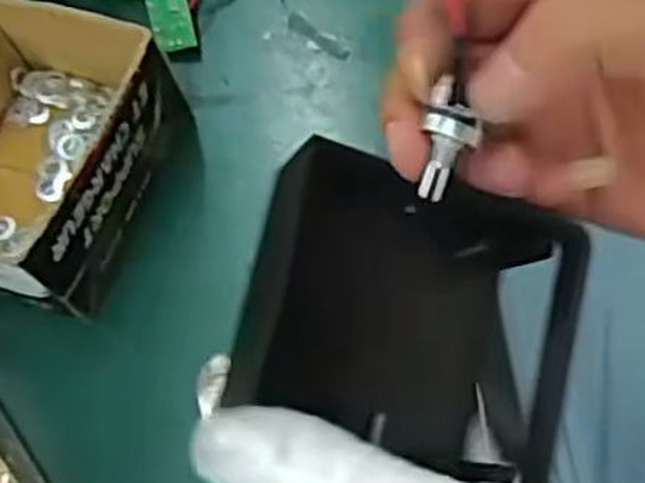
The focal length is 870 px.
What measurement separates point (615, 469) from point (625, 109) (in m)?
0.253

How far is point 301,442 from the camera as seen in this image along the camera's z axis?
0.200 meters

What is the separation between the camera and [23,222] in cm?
37.2

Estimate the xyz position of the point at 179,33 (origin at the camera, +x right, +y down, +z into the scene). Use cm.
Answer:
(-5.8, -8.7, 39.5)

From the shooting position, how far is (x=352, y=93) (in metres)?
0.379

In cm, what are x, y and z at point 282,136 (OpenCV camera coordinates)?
(-1.4, -4.3, 37.7)

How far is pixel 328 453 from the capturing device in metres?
0.200

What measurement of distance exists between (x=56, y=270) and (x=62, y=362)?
3.8 centimetres

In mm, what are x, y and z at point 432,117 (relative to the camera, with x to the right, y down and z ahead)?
(29, -31, 222)

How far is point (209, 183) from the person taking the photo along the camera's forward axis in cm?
36.9

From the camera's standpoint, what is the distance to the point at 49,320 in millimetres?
347

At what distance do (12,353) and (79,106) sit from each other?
0.108m

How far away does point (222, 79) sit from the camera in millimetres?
393

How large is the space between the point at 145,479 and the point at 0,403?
0.191 ft

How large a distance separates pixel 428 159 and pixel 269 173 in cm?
15.2

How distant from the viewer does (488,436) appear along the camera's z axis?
28.6 centimetres

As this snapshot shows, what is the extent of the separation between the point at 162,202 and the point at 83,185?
0.149 feet

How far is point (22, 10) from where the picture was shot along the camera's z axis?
14.33 inches
